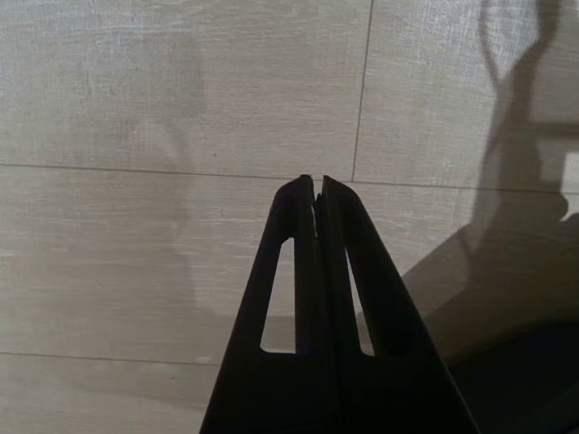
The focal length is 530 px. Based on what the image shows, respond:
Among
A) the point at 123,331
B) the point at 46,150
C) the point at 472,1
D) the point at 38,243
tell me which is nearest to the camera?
the point at 472,1

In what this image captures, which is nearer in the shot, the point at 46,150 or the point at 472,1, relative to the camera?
the point at 472,1

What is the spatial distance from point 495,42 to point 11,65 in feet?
1.23

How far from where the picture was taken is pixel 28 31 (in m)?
0.40

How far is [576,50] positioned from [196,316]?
1.274 ft

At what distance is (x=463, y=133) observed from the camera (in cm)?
43.5

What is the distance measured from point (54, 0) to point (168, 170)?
15.4cm

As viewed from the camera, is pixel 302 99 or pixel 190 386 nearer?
pixel 302 99

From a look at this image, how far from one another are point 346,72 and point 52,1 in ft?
0.75

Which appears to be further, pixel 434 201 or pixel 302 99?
pixel 434 201

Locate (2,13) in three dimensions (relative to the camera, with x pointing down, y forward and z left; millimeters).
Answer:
(-155, 394, 218)

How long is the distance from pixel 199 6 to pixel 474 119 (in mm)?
232

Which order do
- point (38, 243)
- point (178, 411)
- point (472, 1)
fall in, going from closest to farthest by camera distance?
point (472, 1), point (38, 243), point (178, 411)

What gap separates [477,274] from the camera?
48.6 cm

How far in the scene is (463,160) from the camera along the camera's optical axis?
1.457ft

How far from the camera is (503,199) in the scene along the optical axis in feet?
1.50

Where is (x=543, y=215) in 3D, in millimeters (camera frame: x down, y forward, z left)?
(-1, 464, -218)

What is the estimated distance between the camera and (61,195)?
452 mm

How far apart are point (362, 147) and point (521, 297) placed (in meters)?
0.21

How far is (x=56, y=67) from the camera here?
0.41m

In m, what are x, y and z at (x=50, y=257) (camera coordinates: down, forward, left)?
(0.036, 0.475, 0.217)

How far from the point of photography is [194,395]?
0.54 meters

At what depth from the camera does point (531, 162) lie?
44.6cm
